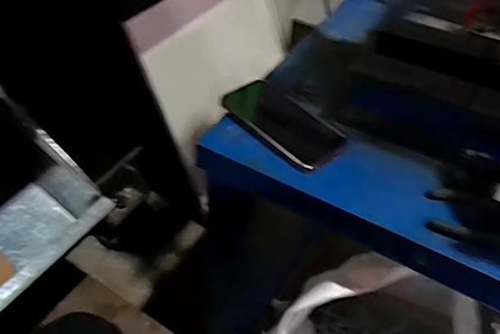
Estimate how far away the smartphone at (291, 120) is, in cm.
62.3
